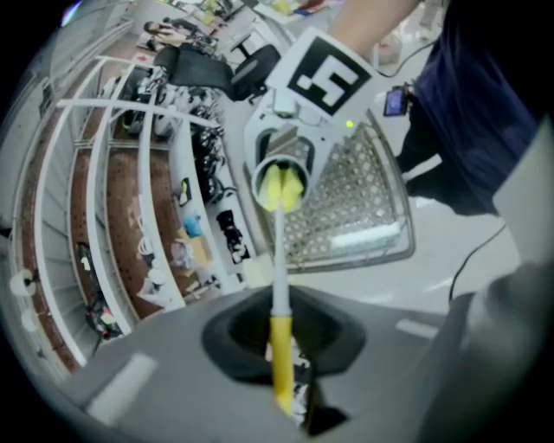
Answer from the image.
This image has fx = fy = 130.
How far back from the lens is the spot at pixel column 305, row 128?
13.0 cm

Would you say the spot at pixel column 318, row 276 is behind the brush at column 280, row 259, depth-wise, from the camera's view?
Yes

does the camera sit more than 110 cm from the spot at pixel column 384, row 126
No

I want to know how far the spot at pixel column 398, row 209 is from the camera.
34.4 cm

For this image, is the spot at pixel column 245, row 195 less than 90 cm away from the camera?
No

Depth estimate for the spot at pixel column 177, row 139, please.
116.3 cm

